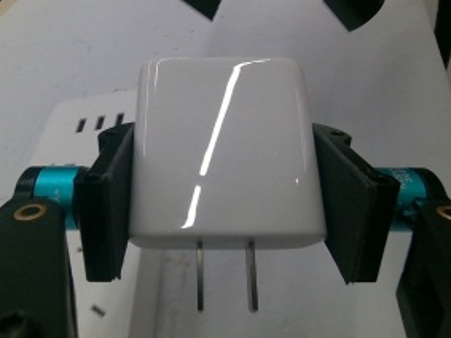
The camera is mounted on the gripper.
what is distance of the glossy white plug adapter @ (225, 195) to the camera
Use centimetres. 8.5 centimetres
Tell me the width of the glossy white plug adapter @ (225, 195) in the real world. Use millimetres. 47 millimetres
